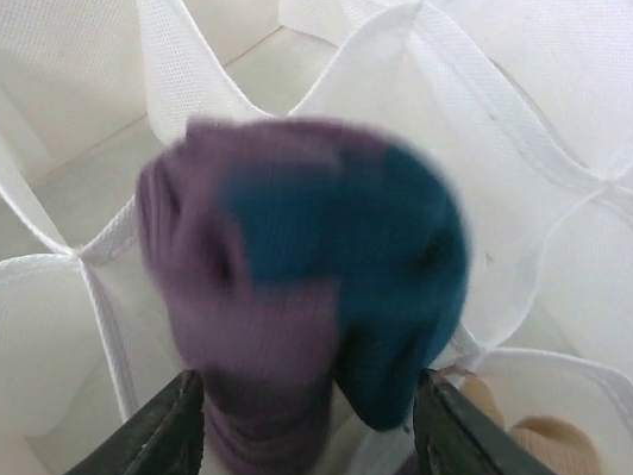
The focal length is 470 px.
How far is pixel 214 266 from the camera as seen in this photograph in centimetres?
8.2

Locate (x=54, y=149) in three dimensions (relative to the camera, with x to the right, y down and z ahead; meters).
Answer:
(-0.114, -0.038, 0.195)

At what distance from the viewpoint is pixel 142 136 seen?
0.205 metres

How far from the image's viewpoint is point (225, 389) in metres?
0.093

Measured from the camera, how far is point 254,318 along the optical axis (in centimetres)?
8.3

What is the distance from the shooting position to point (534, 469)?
5.9 centimetres

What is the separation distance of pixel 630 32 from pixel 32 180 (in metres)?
0.245

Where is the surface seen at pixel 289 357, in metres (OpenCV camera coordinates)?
(-0.005, 0.022, 0.086)

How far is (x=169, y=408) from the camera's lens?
0.075m

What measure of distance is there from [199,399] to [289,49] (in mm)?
195

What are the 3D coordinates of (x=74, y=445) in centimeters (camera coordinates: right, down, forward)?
(-8.5, 7.3, 16.0)

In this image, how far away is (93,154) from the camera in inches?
7.83

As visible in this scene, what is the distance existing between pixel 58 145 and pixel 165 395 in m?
0.160

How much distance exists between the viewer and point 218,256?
82mm

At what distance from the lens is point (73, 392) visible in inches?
6.55

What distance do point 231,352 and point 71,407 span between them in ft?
0.376
